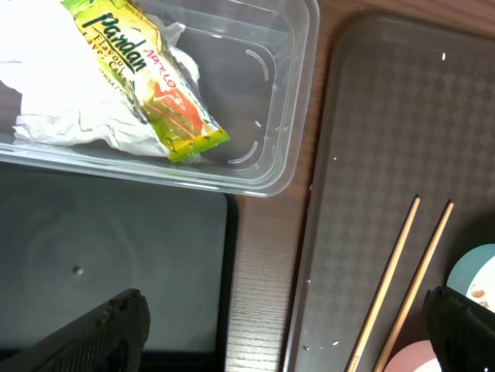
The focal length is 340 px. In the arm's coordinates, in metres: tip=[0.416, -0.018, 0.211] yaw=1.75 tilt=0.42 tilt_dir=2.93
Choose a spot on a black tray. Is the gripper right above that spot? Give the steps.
Black tray: pixel (67, 238)
Where the gripper would land: (242, 208)
Gap right in the picture ≈ -0.150 m
Gap up in the picture ≈ -0.025 m
Picture right, in the arm's axes = (cos(yaw), sin(yaw)) = (cos(1.75), sin(1.75)) = (-0.178, 0.984)
Picture up, in the arm's axes = (-sin(yaw), cos(yaw)) = (-0.984, -0.178)
Move = gap right * picture right + gap up * picture up = -0.150 * (-0.178, 0.984) + (-0.025) * (-0.984, -0.178) = (0.051, -0.143) m
Target = tip + move = (0.416, -0.018) + (0.051, -0.143) = (0.467, -0.161) m
Distance to move = sqrt(0.051^2 + (-0.143)^2) = 0.152 m
Lined up (within 0.02 m)? 0.152 >= 0.02, so no
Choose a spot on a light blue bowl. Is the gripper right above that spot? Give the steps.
Light blue bowl: pixel (491, 259)
Where the gripper would land: (242, 208)
Gap right in the picture ≈ 0.233 m
Gap up in the picture ≈ -0.047 m
Picture right, in the arm's axes = (cos(yaw), sin(yaw)) = (cos(1.75), sin(1.75)) = (-0.178, 0.984)
Picture up, in the arm's axes = (-sin(yaw), cos(yaw)) = (-0.984, -0.178)
Move = gap right * picture right + gap up * picture up = 0.233 * (-0.178, 0.984) + (-0.047) * (-0.984, -0.178) = (0.005, 0.238) m
Target = tip + move = (0.416, -0.018) + (0.005, 0.238) = (0.421, 0.220) m
Distance to move = sqrt(0.005^2 + 0.238^2) = 0.238 m
Lined up (within 0.02 m)? 0.238 >= 0.02, so no
